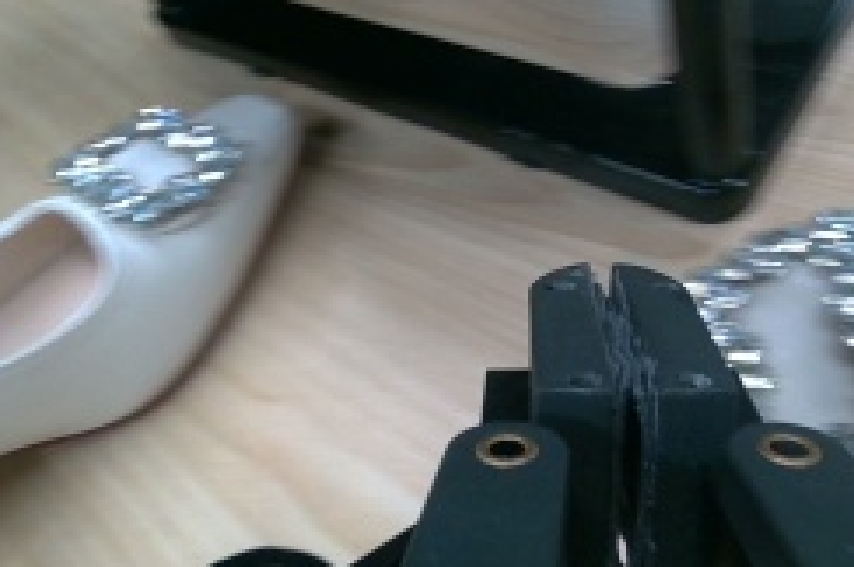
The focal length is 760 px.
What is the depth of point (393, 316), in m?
0.22
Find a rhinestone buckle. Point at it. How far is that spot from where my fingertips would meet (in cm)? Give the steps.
Where the fingertips would meet: pixel (601, 334), depth ~ 11.2 cm
Rhinestone buckle: pixel (138, 204), depth ~ 20.8 cm
Forward = object depth - fingertip depth = 20.8 - 11.2 = 9.6 cm
Right of the fingertips ~ -11.9 cm
Down from the fingertips ~ -3.0 cm
Straight-line distance = sqrt(forward**2 + right**2 + down**2) = sqrt(9.6**2 + (-11.9)**2 + (-3.0)**2) = 15.6 cm
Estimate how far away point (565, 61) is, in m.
0.26
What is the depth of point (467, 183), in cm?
24.1
